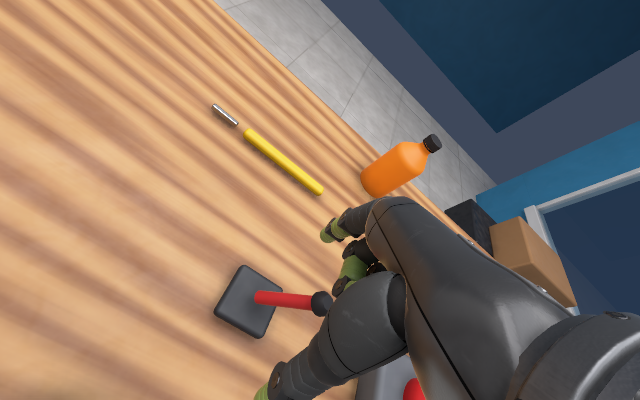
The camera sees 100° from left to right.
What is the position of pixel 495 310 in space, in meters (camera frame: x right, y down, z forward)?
(0.043, 0.027, 0.066)

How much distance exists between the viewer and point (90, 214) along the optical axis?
29.7 centimetres

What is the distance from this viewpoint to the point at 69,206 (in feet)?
0.950

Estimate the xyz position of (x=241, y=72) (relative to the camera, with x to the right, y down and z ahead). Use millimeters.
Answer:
(-160, -260, 551)

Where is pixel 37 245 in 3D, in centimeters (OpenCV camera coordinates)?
(-27.4, 4.4, 26.2)

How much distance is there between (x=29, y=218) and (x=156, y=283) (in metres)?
0.133

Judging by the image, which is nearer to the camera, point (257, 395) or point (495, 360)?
point (495, 360)

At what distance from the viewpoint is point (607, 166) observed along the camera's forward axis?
95.83 inches

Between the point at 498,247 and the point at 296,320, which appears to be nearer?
the point at 296,320

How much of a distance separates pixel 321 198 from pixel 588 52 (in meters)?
6.797

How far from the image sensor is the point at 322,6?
327.7 cm

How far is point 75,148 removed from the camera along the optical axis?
0.317 meters

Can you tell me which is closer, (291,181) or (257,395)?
(257,395)

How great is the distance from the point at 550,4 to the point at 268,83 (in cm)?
626.1

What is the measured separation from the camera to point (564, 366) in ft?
0.165

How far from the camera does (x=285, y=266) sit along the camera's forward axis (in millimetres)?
413

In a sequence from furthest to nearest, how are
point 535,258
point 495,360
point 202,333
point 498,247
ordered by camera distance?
point 498,247 > point 535,258 > point 202,333 > point 495,360

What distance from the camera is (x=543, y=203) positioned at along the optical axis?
266.5 centimetres

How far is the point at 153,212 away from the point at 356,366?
32.7cm

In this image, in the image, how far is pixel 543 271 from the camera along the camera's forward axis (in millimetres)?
1468

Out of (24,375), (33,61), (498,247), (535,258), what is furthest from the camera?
(498,247)

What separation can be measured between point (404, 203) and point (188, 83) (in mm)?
467

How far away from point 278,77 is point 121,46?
0.975ft
